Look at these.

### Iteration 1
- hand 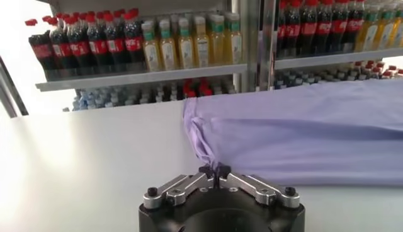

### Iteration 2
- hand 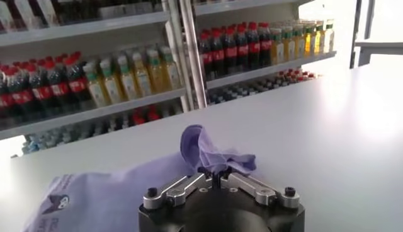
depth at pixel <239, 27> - 43 inches
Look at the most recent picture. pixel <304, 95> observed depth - 21 inches
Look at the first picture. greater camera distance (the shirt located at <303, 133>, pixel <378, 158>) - the shirt located at <303, 133>
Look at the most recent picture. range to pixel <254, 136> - 15 inches
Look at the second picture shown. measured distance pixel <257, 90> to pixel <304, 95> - 29 inches
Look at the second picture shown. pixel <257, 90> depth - 50 inches
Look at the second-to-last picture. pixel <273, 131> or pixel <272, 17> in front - pixel <273, 131>
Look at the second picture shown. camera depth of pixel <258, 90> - 52 inches
